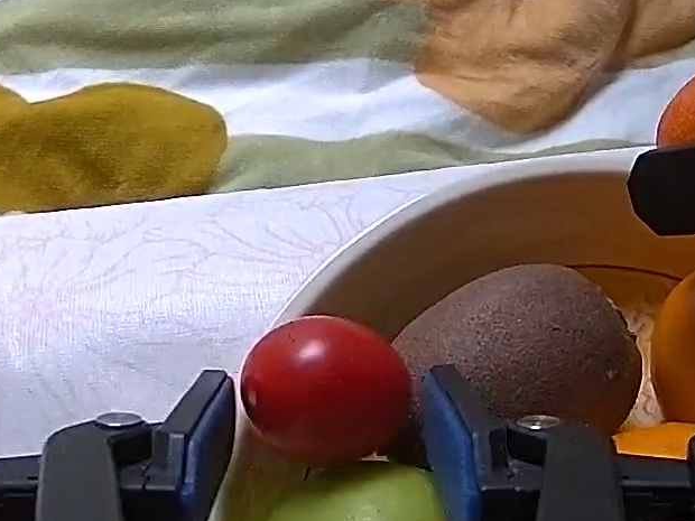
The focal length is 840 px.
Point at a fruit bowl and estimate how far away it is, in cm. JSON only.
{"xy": [558, 208], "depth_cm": 21.0}
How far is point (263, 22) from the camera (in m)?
0.507
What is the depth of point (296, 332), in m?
0.146
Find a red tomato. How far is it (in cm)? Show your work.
Pixel: (322, 385)
Edges: (251, 421), (400, 358)
Size in the image = √((400 − 251)² + (421 − 358)²) = 162 px
True size ≈ 2.8 cm
Depth = focal length × true size ÷ size in the image = 840 × 2.8 ÷ 162 = 14.5 cm
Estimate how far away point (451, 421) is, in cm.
11.7
